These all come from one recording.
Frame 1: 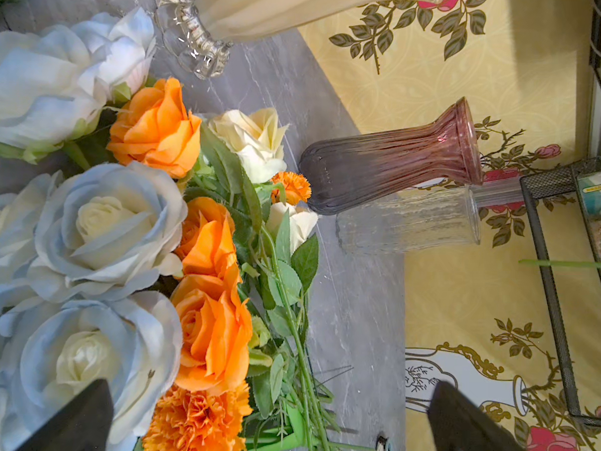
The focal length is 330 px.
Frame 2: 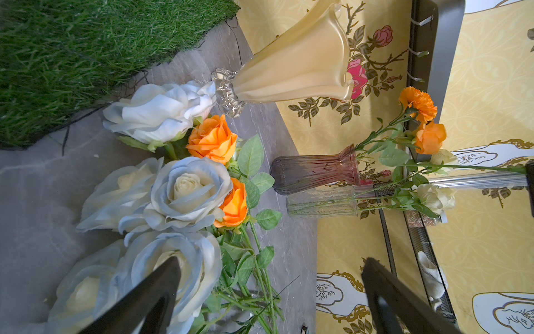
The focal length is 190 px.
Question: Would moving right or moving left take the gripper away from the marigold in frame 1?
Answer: right

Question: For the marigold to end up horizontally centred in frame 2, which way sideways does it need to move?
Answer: left

